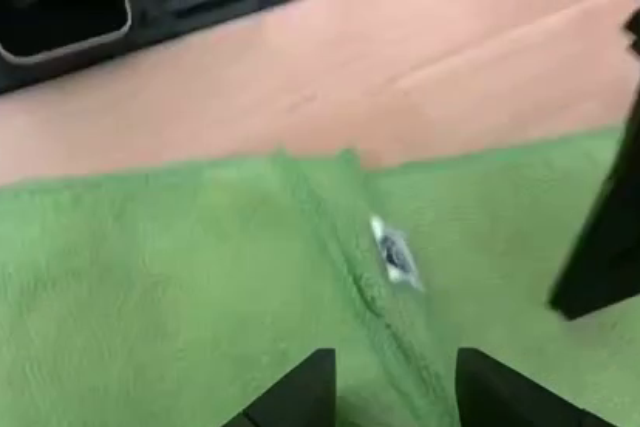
How far from the tips of my gripper is the green towel at x=152, y=283, in metres? Digits only. Answer: 0.077
